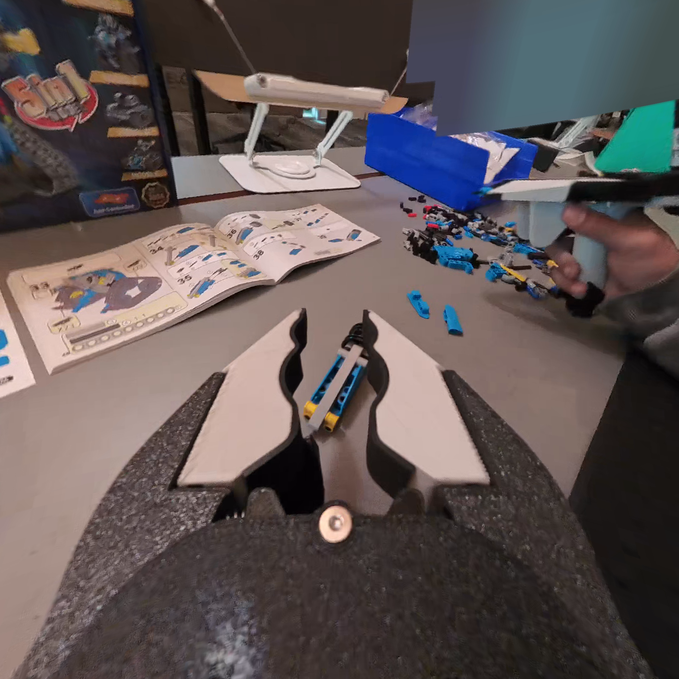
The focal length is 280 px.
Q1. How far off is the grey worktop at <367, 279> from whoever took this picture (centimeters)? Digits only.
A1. 33.2

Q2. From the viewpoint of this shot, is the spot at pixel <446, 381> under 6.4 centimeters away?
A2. nope

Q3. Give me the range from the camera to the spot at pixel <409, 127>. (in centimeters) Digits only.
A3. 52.4

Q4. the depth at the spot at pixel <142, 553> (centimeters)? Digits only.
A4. 5.1

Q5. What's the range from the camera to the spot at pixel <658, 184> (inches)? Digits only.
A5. 8.8

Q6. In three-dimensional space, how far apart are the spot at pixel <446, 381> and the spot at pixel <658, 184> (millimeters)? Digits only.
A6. 289

